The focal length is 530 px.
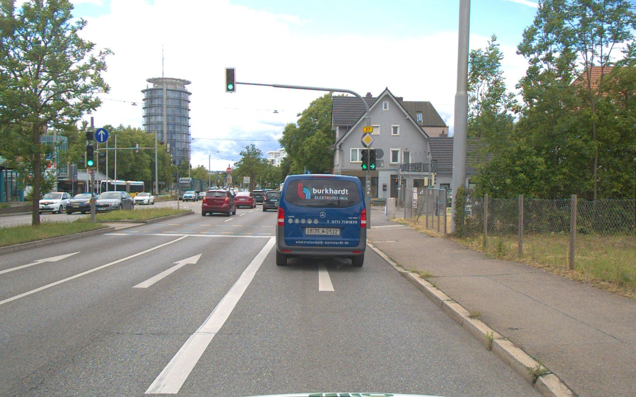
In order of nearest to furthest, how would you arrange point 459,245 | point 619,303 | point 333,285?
1. point 619,303
2. point 333,285
3. point 459,245

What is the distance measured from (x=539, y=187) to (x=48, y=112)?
14.5 m

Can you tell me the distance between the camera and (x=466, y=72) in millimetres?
15921

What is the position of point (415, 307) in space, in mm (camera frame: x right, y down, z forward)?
(1255, 1456, 7249)

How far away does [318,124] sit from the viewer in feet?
244

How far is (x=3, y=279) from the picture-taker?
365 inches

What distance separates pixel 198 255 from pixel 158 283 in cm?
420

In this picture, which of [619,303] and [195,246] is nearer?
[619,303]

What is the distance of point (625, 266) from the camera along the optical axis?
8.74 meters

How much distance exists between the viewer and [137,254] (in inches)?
512

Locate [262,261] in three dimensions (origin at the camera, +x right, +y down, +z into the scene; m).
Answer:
(-1.36, 1.41, 11.97)

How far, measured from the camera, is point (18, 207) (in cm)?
3814

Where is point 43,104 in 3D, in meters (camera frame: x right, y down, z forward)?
(-8.51, -2.66, 16.30)

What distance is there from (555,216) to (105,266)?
485 inches

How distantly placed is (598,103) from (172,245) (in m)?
12.8

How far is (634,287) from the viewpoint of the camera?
24.3 ft

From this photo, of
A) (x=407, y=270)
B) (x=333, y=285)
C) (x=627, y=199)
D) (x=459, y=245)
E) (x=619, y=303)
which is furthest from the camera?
(x=627, y=199)

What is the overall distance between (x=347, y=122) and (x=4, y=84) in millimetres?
47563

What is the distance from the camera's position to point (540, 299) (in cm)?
723

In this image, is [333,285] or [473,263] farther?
[473,263]

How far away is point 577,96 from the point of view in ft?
49.5

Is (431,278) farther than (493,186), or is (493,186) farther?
(493,186)

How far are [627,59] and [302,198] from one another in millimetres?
10005
